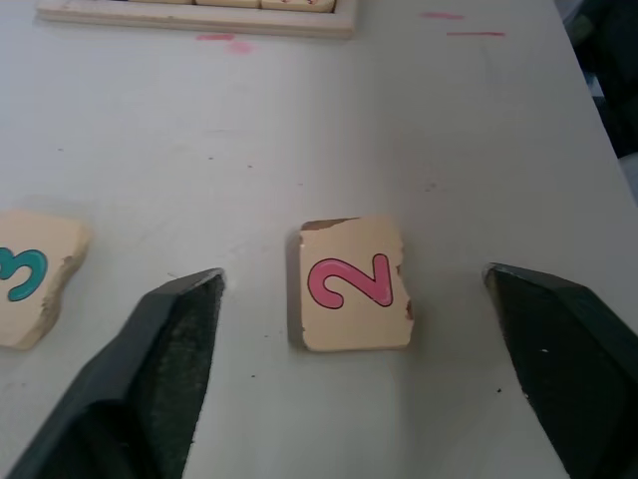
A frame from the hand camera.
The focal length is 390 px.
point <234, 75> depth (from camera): 0.136 meters.
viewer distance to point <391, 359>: 0.093 meters.
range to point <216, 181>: 0.117 meters.
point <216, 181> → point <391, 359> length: 0.070 meters.
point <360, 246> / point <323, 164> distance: 0.031 meters.
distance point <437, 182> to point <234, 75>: 0.078 meters.
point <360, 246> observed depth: 0.103 meters.
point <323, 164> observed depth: 0.119 meters.
